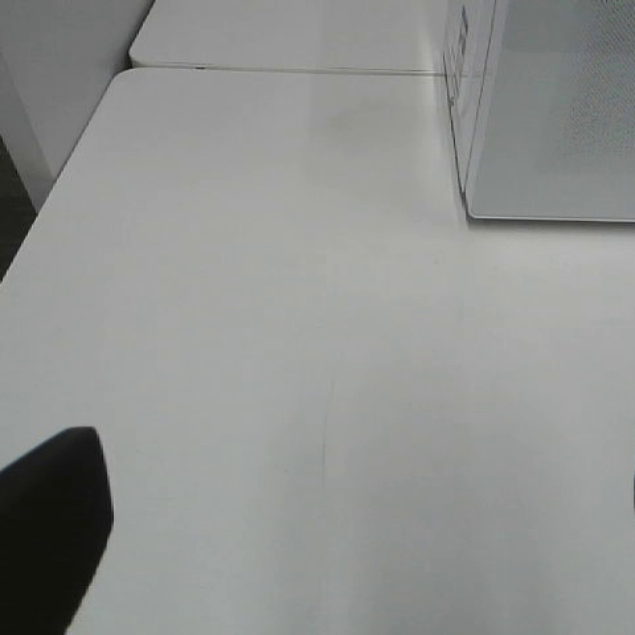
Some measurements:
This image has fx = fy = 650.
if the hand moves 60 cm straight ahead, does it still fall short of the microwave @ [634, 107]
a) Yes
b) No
b)
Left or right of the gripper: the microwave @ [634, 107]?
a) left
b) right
b)
